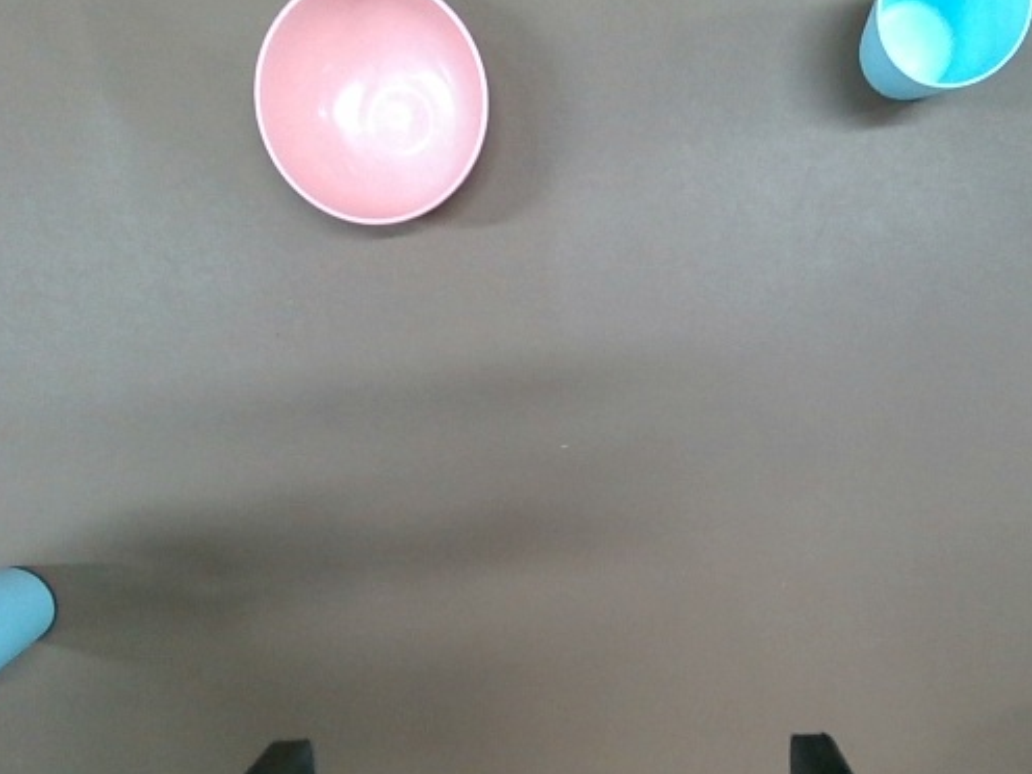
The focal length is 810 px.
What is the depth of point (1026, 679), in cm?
55.6
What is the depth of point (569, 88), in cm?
49.0
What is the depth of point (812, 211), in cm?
49.6
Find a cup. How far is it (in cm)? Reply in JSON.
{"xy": [949, 17], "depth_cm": 46.0}
